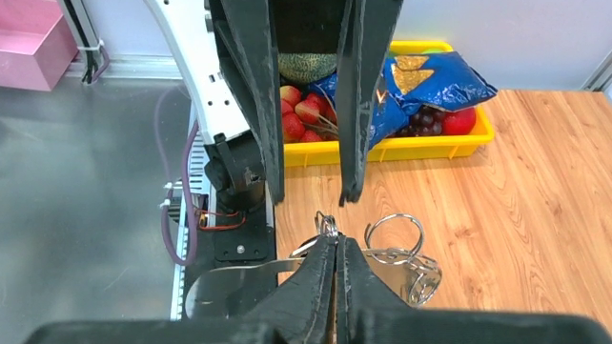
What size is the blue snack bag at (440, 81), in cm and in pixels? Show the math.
True span: about 14.5 cm
Opposite edges: (387, 86), (482, 78)
Span in the image = sqrt((482 - 387)^2 + (86 - 78)^2) = 95 px
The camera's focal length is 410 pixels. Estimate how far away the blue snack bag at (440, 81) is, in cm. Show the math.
Distance from the camera = focal length * true span / span in the image = 410 * 14.5 / 95 = 62.6 cm
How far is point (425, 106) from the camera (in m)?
0.638
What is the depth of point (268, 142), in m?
0.149
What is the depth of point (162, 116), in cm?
66.7
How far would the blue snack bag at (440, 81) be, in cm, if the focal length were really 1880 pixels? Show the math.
Distance from the camera = focal length * true span / span in the image = 1880 * 14.5 / 95 = 286.9 cm
